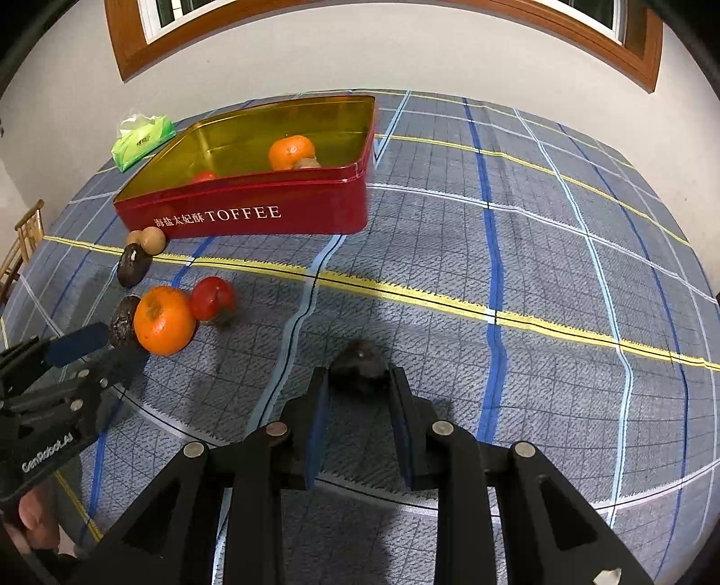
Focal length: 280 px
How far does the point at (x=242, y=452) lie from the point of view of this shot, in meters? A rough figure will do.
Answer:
The depth is 0.06 m.
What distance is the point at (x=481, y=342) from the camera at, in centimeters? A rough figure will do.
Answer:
The depth is 14 cm.
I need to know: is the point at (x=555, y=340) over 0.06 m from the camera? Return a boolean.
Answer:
True
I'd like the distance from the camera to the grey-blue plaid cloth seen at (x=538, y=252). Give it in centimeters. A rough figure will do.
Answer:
It's about 17 cm away.
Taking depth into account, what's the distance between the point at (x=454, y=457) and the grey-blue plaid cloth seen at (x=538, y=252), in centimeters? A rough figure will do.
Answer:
It comes to 17 cm.
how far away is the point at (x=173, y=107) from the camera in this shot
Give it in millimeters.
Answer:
Somewhere near 528 mm.
